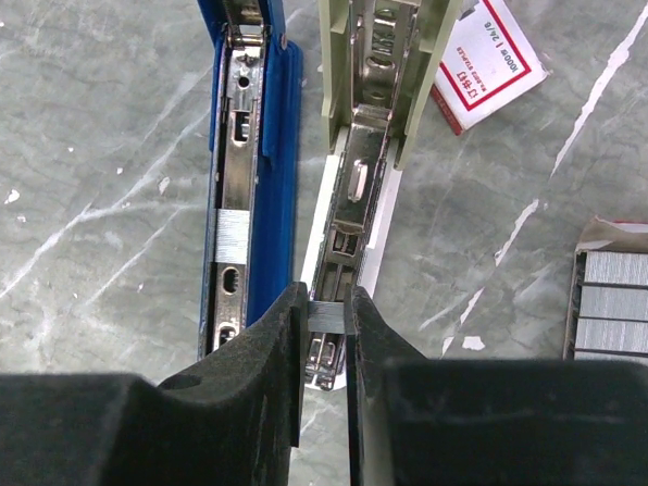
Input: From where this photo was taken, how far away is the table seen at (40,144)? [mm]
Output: Around 204mm
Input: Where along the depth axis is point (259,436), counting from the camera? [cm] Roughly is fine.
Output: Around 7cm
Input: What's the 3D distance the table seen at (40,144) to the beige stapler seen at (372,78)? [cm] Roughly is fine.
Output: Around 15cm
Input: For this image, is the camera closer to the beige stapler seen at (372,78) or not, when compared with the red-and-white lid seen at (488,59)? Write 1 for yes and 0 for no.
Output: 1
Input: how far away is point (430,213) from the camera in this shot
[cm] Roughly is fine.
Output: Around 19cm
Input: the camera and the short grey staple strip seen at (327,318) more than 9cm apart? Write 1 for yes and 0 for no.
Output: 1
